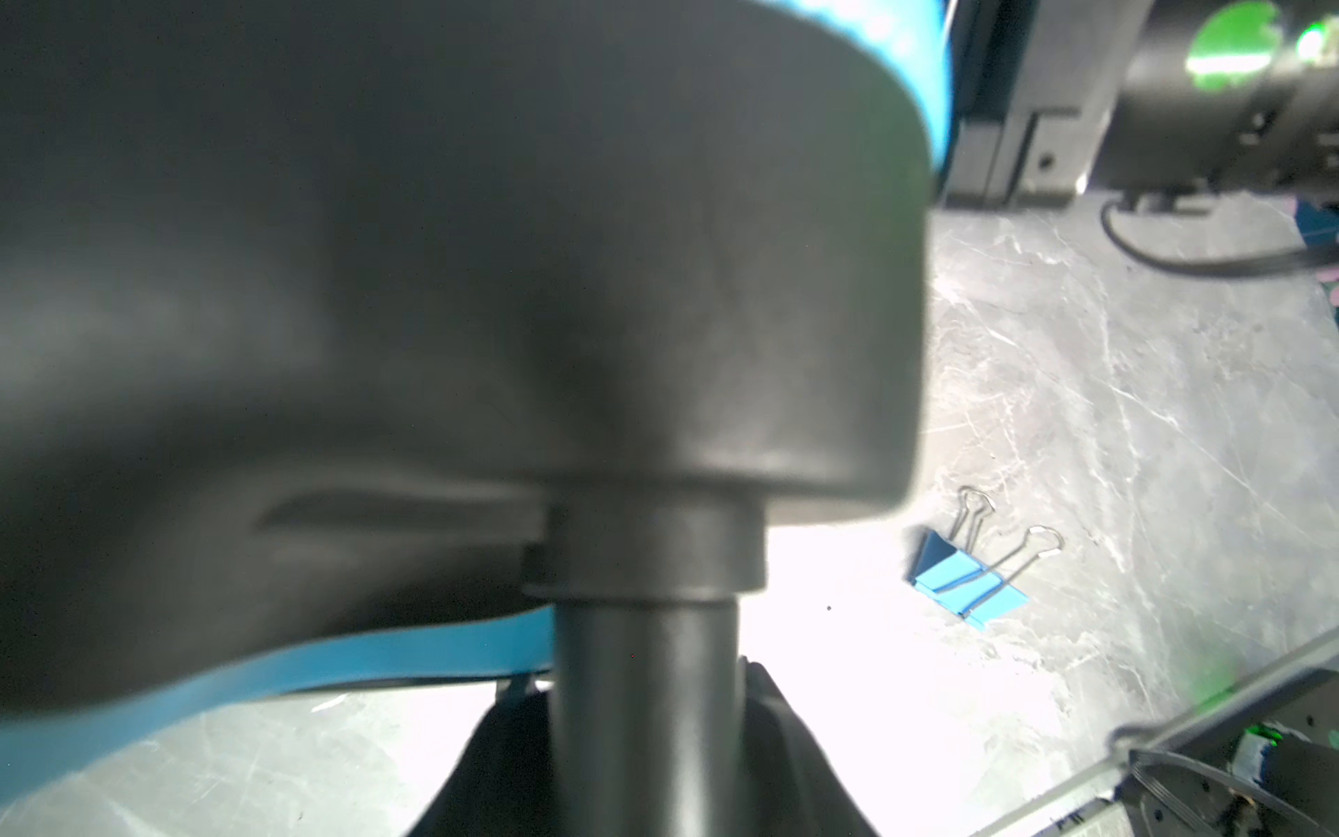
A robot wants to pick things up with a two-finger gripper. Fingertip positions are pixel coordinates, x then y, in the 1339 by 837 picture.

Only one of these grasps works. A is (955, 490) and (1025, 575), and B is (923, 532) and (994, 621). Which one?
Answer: B

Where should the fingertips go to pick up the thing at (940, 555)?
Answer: [[905, 525], [1009, 631]]

